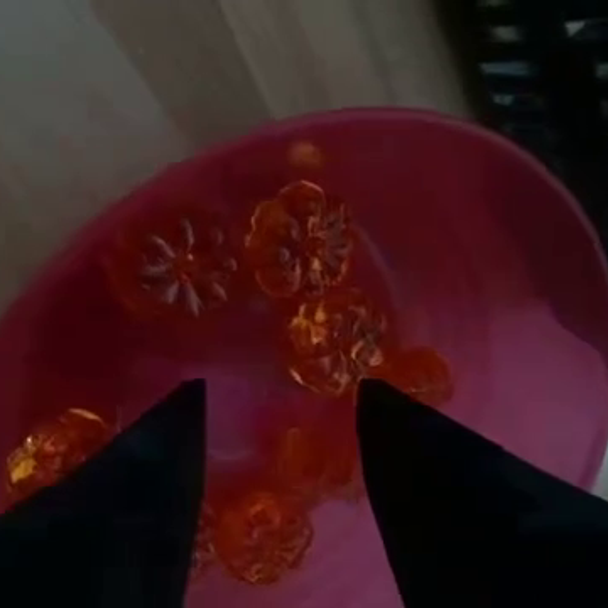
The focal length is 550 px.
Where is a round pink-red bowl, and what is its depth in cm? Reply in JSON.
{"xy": [475, 254], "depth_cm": 10.9}
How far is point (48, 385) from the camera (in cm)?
10.3
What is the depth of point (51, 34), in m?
0.090
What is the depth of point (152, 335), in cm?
10.7
